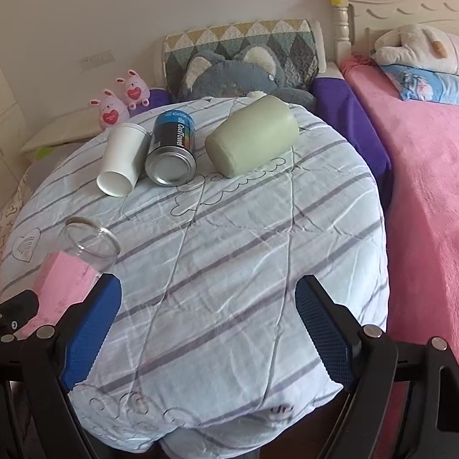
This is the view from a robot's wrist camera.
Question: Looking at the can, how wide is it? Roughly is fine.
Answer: Approx. 0.05 m.

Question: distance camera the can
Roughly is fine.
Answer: Approx. 0.32 m.

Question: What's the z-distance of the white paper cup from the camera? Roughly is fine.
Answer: Approx. 0.34 m.

